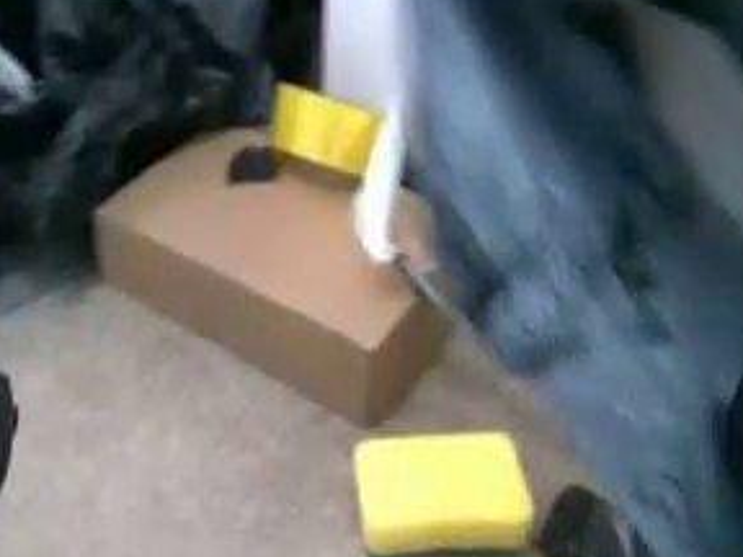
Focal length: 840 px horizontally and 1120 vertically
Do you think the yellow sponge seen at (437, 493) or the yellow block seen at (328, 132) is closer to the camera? It's the yellow sponge.
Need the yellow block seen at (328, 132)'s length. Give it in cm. Roughly 9.6 centimeters at its longest.
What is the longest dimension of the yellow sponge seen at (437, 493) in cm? About 11.2 centimeters.
